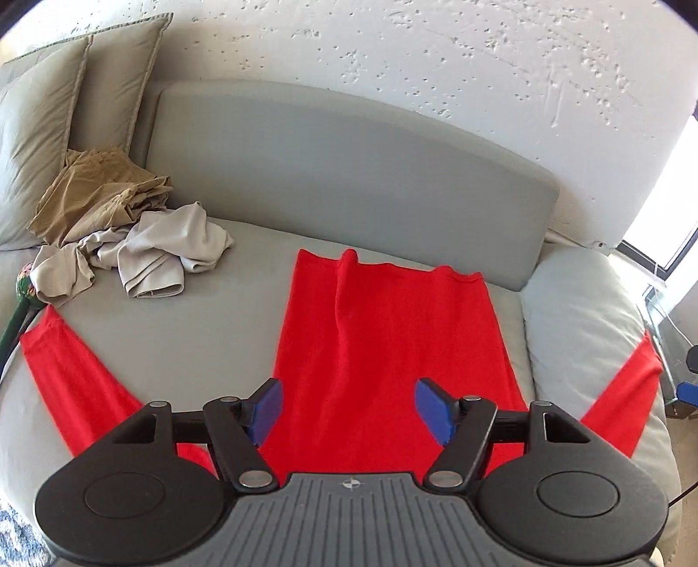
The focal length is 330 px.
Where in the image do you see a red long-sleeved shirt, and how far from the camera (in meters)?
[388,340], 0.451 meters

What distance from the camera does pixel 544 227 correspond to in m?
0.572

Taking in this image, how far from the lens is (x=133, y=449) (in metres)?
0.061

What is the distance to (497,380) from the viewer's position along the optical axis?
0.438m

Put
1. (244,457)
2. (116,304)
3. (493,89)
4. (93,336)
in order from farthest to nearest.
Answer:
1. (493,89)
2. (116,304)
3. (93,336)
4. (244,457)

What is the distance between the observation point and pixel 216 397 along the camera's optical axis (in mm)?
334

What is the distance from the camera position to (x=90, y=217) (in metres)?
0.391

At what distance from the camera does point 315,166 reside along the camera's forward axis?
1.798 feet

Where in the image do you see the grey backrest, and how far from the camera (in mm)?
(340,175), 553 mm

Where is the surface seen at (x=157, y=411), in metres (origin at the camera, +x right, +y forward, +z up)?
(-0.060, 0.083, -0.033)

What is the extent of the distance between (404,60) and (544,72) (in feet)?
0.978

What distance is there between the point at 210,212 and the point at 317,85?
0.347 m

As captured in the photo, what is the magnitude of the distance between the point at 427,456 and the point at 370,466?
71mm

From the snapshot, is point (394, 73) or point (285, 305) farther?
point (394, 73)

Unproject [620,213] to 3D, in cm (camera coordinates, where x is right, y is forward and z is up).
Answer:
(72.2, 62.5, 24.6)

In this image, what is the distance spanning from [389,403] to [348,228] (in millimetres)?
338

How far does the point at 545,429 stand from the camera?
0.075m

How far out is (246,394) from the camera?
1.138ft

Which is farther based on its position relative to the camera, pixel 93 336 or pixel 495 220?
pixel 495 220

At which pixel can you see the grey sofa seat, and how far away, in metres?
(183, 345), 0.368 metres
